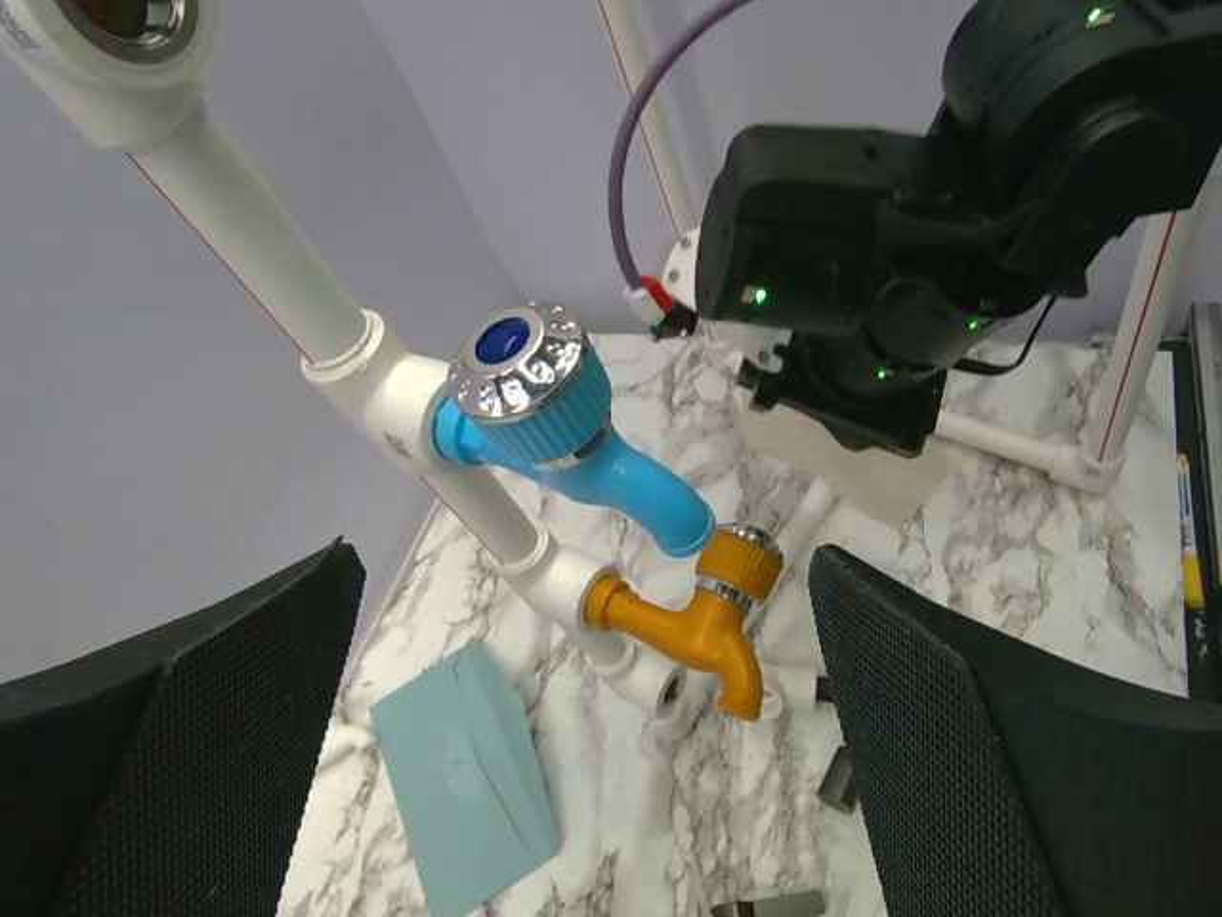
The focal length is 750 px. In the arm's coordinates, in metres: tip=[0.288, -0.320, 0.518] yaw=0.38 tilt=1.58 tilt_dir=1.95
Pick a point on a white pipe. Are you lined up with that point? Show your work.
White pipe: pixel (197, 167)
Going straight down, the gripper lands: below the picture
Error right in the picture ≈ -0.091 m
Error up in the picture ≈ 0.106 m
Picture right, in the arm's axes = (cos(yaw), sin(yaw)) = (cos(0.38), sin(0.38)) = (0.929, 0.371)
Picture up, in the arm's axes = (-sin(yaw), cos(yaw)) = (-0.371, 0.929)
Move = error right × picture right + error up × picture up = -0.091 × (0.929, 0.371) + 0.106 × (-0.371, 0.929) = (-0.124, 0.065) m
Target = tip + move = (0.288, -0.320) + (-0.124, 0.065) = (0.164, -0.255) m
Distance to move = √((-0.124)² + 0.065²) = 0.140 m
Lined up (within 0.02 m)? 0.140 ≥ 0.02, so no
